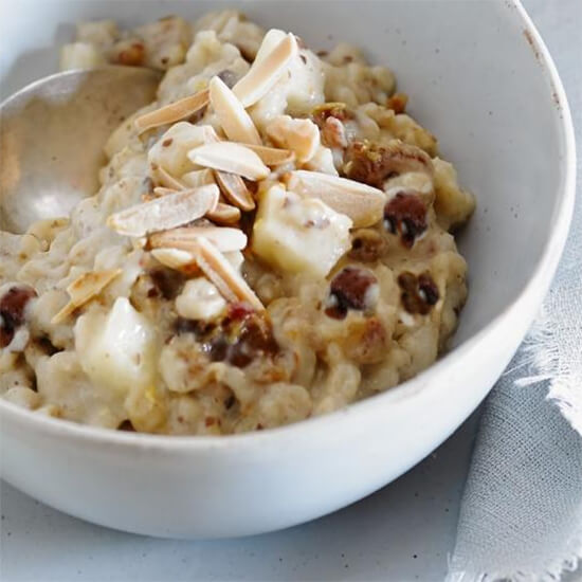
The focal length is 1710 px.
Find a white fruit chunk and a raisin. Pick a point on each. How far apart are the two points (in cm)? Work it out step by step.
White fruit chunk: at (299, 233), depth ≈ 31.2 cm
Raisin: at (405, 217), depth ≈ 31.9 cm
Difference in the image plane ≈ 2.0 cm
Depth difference = 31.9 - 31.2 = 0.7 cm
Total distance = sqrt(difference in the image plane^2 + depth difference^2) = sqrt(2.0^2 + 0.7^2) = 2.1 cm
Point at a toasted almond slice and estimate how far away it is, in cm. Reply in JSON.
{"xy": [165, 212], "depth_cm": 31.4}
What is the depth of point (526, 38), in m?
0.34
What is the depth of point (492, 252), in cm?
33.0
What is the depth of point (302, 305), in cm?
30.9
